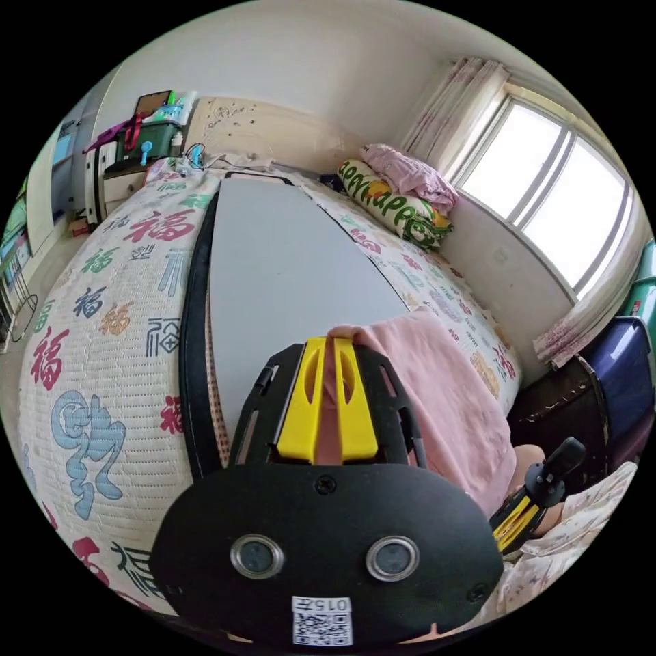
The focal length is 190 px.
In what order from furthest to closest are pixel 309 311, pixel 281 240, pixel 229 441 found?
pixel 281 240 → pixel 309 311 → pixel 229 441

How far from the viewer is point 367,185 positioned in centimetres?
141.3

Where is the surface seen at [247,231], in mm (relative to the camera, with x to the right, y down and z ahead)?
(-268, -335, 535)

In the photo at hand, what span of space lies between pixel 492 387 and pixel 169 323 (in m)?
1.053

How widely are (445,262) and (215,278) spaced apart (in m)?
1.917

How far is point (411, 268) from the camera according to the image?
3.146 ft

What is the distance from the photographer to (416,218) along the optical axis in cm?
127.0

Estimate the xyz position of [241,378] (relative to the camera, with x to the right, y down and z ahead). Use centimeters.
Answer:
(-13.8, 6.7, 27.7)

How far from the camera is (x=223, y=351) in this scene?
28.9 cm

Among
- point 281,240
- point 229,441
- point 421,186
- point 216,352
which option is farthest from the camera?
point 421,186

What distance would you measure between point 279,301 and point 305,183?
5.412 ft

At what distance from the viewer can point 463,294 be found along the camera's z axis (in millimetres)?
1253

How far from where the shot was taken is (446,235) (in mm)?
1568

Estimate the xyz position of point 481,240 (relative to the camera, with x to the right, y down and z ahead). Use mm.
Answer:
(1377, -861, 1292)

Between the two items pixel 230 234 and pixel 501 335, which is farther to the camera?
pixel 501 335

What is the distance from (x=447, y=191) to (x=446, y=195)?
0.115 feet

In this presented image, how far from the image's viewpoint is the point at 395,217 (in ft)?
4.187

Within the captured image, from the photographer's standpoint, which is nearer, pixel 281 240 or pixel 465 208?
pixel 281 240

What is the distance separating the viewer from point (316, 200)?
111.1 centimetres

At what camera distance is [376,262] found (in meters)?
0.777

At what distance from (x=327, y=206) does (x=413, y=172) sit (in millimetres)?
812

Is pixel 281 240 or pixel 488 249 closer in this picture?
pixel 281 240

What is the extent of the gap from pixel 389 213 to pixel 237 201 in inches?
45.13
